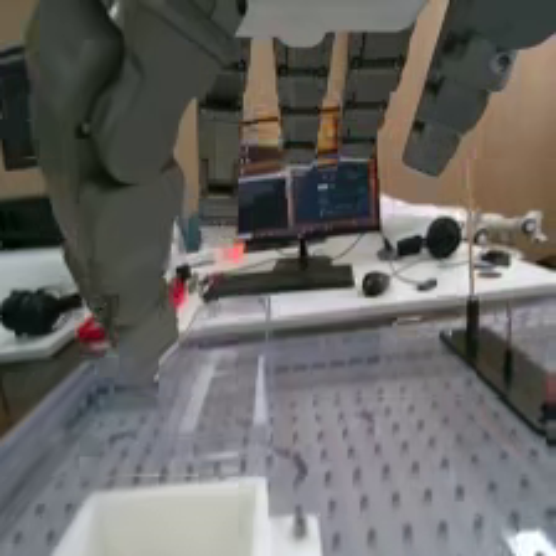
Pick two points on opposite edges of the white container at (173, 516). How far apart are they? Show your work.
Physical size ~ 15.1 cm
Opposite edges: (75, 516), (316, 516)
Size in pixels = 316 - 75 = 241 px
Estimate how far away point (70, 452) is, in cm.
33.7
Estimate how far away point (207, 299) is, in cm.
94.5
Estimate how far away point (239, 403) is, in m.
0.380
